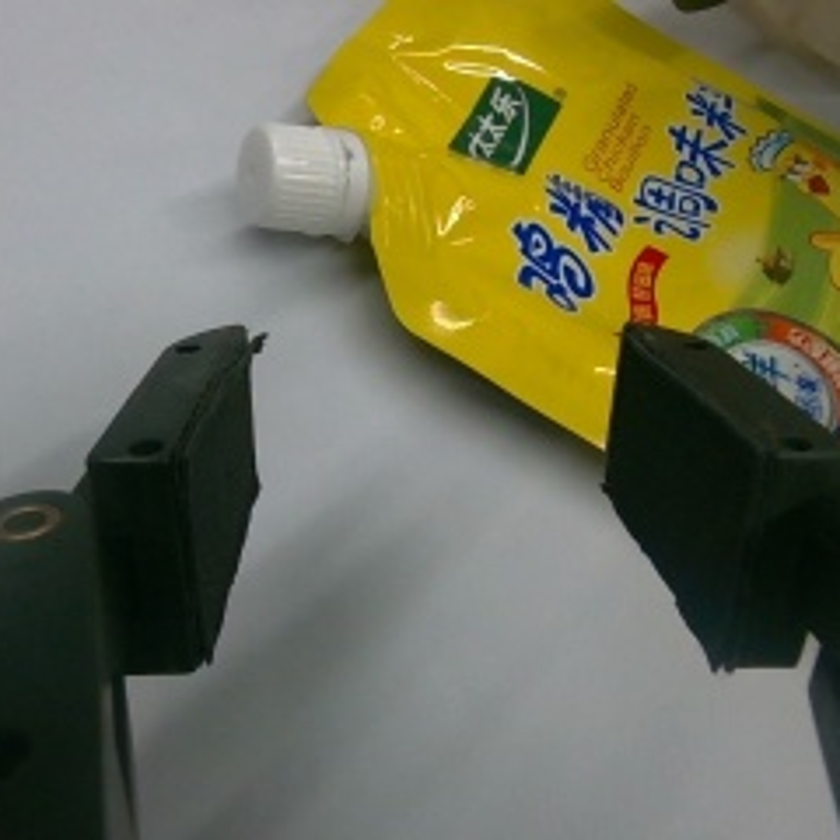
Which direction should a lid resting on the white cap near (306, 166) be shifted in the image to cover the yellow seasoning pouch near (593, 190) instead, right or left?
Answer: right
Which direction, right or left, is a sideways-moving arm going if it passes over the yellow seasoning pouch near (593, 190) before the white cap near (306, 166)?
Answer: left
